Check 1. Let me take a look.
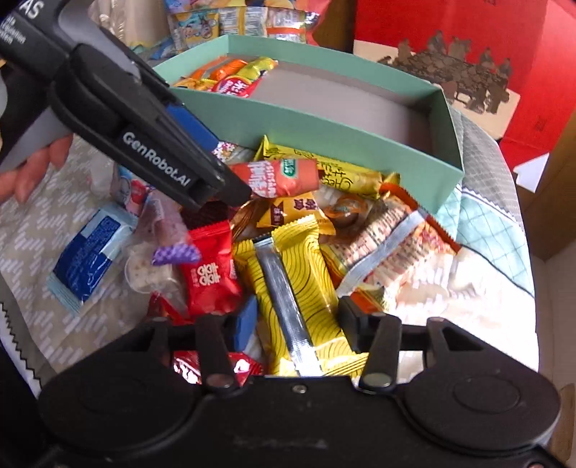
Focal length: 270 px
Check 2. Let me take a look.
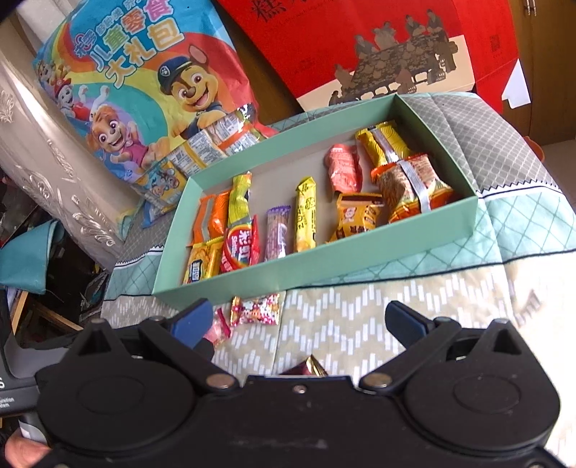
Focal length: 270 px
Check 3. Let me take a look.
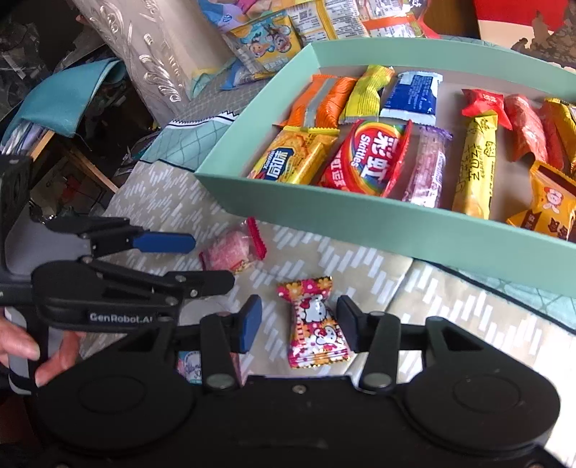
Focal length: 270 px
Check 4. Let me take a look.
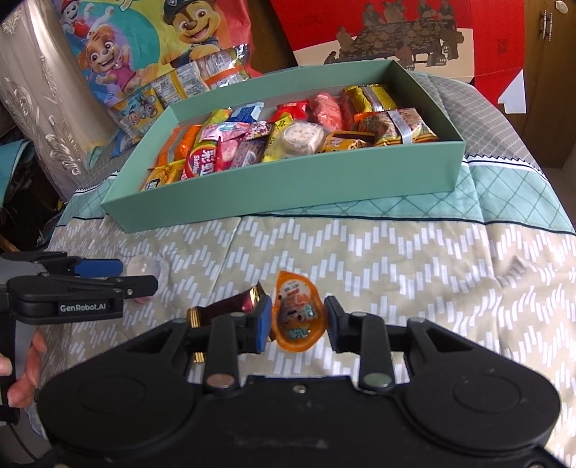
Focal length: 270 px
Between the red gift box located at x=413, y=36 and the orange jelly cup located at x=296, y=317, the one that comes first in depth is the orange jelly cup.
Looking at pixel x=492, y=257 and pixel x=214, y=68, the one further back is pixel x=214, y=68.
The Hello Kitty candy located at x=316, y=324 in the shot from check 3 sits 15.9 centimeters from the camera.
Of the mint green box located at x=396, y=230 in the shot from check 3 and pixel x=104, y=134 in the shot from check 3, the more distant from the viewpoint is pixel x=104, y=134 in the shot from check 3.
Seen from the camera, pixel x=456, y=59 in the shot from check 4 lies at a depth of 36.5 centimeters.
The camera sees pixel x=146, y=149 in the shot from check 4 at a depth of 33.6 centimeters.
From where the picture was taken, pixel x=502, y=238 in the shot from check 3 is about 10.3 centimeters away.
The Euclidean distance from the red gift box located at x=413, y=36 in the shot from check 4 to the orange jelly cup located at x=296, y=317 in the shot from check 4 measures 50.5 centimeters.
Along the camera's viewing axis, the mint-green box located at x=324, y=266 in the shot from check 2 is 26.3 centimeters out.
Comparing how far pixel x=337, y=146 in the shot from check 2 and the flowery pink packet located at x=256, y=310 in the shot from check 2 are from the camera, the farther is pixel x=337, y=146 in the shot from check 2.
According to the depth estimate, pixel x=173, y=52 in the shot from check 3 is 43.0 centimeters from the camera.
